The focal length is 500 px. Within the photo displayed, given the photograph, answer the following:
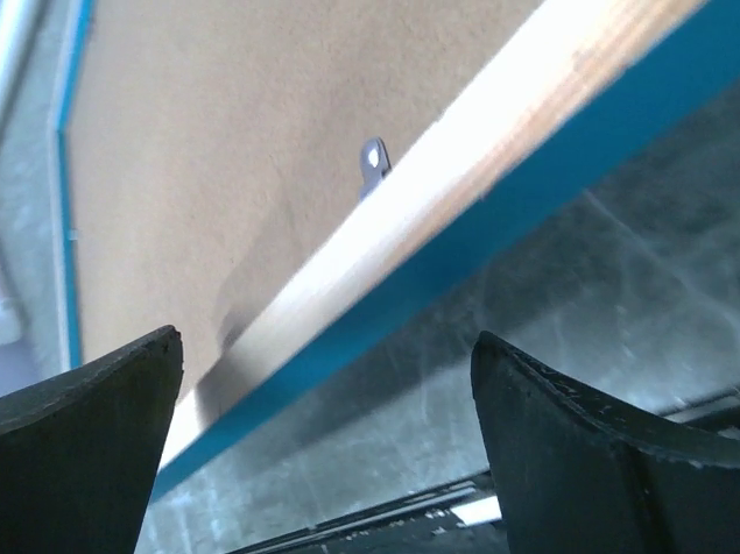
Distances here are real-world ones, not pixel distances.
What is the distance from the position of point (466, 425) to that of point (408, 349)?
45 mm

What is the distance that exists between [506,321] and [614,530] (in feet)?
0.504

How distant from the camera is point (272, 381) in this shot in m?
0.140

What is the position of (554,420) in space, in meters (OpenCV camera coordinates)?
(0.033, 0.026, 0.091)

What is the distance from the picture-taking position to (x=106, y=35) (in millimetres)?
361

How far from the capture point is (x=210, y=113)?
0.863 ft

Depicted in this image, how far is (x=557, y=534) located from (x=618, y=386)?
0.126 m

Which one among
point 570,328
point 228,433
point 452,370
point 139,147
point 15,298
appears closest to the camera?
point 228,433

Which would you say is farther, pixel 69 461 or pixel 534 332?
pixel 534 332

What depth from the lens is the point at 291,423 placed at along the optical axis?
1.028 feet

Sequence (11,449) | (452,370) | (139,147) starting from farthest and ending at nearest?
(139,147) > (452,370) > (11,449)

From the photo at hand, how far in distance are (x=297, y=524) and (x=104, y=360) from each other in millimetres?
257

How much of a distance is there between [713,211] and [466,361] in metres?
0.113

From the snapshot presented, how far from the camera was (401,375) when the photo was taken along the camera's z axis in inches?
10.19

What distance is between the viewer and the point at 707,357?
180mm

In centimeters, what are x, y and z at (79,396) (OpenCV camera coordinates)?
(-5.3, 2.2, 8.9)

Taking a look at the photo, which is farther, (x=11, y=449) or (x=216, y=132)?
(x=216, y=132)

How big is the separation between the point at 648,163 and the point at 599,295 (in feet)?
0.167

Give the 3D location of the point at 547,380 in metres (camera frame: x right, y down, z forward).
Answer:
(0.036, 0.021, 0.104)

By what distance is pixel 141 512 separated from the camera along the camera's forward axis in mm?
117

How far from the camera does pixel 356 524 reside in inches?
11.50

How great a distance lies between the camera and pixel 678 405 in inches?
7.36

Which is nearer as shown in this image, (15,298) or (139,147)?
(139,147)
